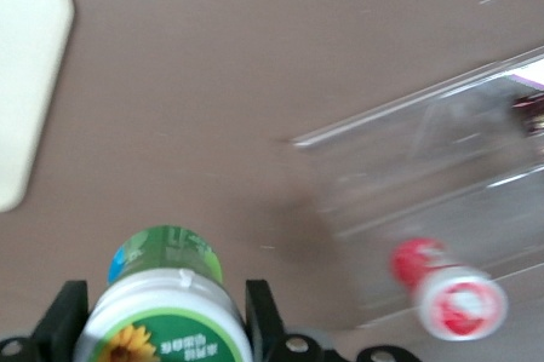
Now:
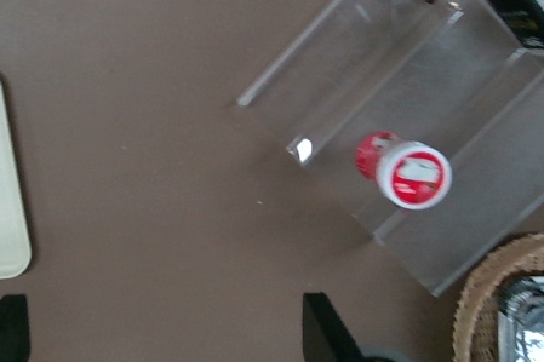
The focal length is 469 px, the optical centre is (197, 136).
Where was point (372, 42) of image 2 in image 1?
[450, 146]
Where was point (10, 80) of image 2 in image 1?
[82, 15]
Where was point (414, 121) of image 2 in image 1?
[452, 238]
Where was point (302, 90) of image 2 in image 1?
[362, 159]
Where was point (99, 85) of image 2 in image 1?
[169, 61]
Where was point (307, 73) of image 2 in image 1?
[374, 145]
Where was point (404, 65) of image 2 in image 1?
[468, 181]
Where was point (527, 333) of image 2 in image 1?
out of view
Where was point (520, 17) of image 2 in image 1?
out of view
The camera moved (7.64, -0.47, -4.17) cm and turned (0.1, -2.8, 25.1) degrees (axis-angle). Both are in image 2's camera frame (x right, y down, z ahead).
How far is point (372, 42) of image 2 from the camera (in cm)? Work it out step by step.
Same point in image 1: (450, 146)
Lens distortion: small
Without the rotation = (450, 146) rotated by (-0.1, 2.8, -25.1) degrees = (459, 31)
Parallax in x = 459 - 372 = 87 px
Pixels from centre = 459 - 197 = 262 px
Depth = (focal length · move right - pixels from centre · move ahead) / parallax = (469 · 7.64 - 262 · (-4.17)) / 87 = (3583.16 - (-1092.54)) / 87 = 4675.7 / 87 = 53.7 cm
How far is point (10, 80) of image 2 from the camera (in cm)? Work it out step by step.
Same point in image 1: (82, 15)
Lens distortion: small
Without the rotation = (82, 15) rotated by (-0.1, 2.8, -25.1) degrees = (66, 72)
Parallax in x = 66 - 10 = 56 px
Pixels from centre = 66 - 197 = -131 px
Depth = (focal length · move right - pixels from centre · move ahead) / parallax = (469 · 7.64 - (-131) · (-4.17)) / 56 = (3583.16 - 546.27) / 56 = 3036.89 / 56 = 54.2 cm
